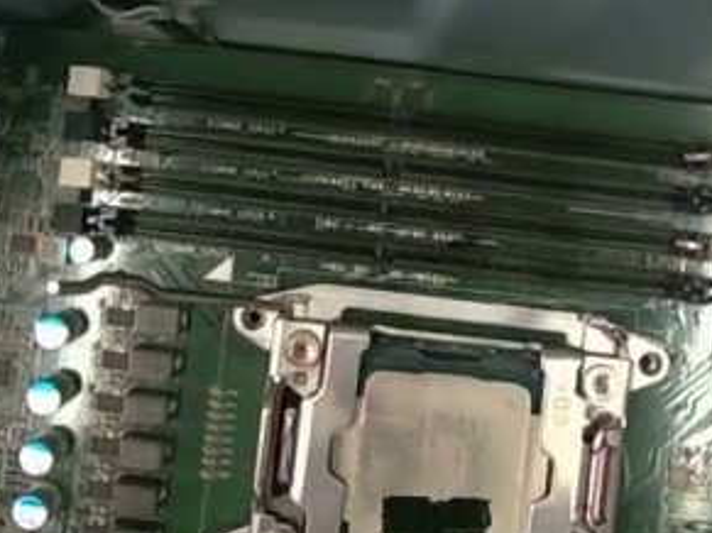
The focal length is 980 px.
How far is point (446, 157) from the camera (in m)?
0.229
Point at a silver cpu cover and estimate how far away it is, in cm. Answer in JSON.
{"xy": [404, 392], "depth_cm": 22.0}
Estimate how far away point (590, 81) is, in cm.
22.0
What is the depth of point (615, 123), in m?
0.229
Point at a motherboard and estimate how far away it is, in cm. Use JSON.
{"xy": [121, 319], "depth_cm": 22.7}
